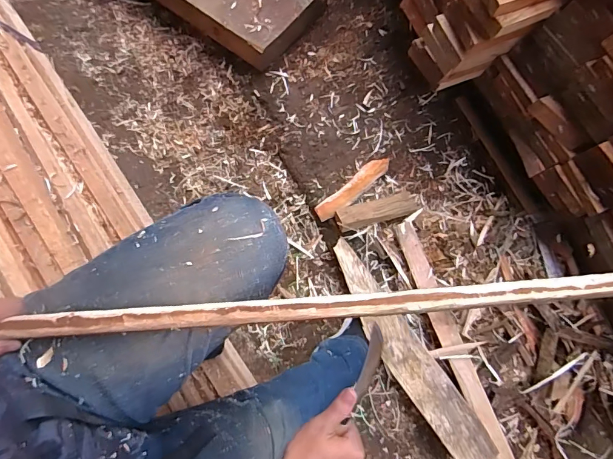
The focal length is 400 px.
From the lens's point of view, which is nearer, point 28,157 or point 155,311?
point 155,311

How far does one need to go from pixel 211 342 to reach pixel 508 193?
988 millimetres

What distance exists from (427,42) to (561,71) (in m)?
0.282

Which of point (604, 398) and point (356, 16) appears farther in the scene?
point (356, 16)

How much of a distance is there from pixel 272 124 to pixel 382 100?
0.341m

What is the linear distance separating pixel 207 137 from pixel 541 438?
49.51 inches

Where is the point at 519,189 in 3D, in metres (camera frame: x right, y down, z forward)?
(0.578, -0.109, 1.120)

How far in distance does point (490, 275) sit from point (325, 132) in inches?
23.72

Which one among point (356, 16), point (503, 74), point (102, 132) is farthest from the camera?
point (356, 16)

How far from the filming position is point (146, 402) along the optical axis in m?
0.433

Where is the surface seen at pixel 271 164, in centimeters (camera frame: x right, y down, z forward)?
(-11.0, -20.0, 121.1)

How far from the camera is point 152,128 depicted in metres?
1.185

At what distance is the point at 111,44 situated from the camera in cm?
127.1

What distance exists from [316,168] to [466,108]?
48.6 centimetres

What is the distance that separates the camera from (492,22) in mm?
744

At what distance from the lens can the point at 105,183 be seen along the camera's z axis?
0.900 meters

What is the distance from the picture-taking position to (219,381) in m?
0.804

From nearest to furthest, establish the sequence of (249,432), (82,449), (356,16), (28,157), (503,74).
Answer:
(82,449) < (249,432) < (28,157) < (503,74) < (356,16)

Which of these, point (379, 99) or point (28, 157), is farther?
point (379, 99)

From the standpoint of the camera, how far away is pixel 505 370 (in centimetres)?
104.8

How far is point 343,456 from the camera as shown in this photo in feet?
1.345

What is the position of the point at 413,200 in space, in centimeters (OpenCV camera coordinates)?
(30.1, -8.4, 114.2)

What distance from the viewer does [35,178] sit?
0.786 m
